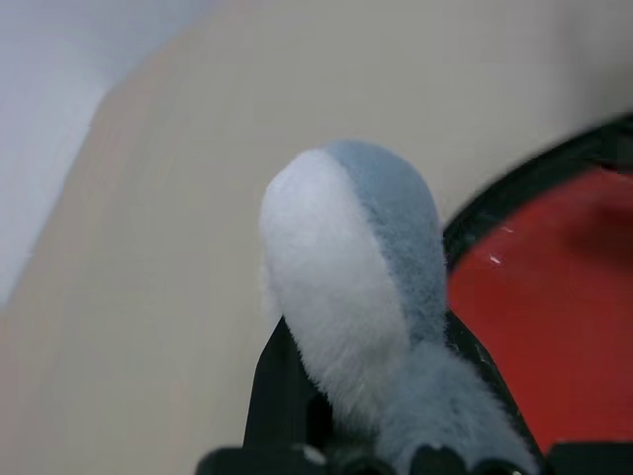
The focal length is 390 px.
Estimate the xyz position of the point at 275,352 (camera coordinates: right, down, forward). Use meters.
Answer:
(-0.008, 0.020, 0.071)

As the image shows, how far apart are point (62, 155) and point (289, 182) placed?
660mm

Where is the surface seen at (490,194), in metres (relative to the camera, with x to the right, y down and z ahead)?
(0.072, -0.021, 0.160)

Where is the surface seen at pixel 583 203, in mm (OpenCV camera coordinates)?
(97, -16, 139)

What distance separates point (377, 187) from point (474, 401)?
0.038 metres

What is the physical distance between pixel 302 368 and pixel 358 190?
0.105ft

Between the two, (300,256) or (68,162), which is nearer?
(300,256)

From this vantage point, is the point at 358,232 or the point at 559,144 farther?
the point at 559,144

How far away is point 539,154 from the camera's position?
154 millimetres

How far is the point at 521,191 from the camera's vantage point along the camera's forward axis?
0.500ft

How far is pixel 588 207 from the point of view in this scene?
0.450 feet

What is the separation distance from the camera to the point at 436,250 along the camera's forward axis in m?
0.072

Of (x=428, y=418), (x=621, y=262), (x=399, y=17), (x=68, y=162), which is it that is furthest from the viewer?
(x=68, y=162)

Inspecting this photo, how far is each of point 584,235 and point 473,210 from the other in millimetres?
41

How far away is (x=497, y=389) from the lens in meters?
0.062

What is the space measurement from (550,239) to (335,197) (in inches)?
4.36

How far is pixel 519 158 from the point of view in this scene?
17.0 cm

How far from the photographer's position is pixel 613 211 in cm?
13.3

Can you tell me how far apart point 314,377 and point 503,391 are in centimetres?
3.1

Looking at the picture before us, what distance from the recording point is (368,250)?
64 millimetres

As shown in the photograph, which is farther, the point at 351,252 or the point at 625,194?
the point at 625,194

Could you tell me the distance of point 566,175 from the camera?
144mm

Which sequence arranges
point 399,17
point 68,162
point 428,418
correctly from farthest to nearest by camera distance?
point 68,162 > point 399,17 > point 428,418
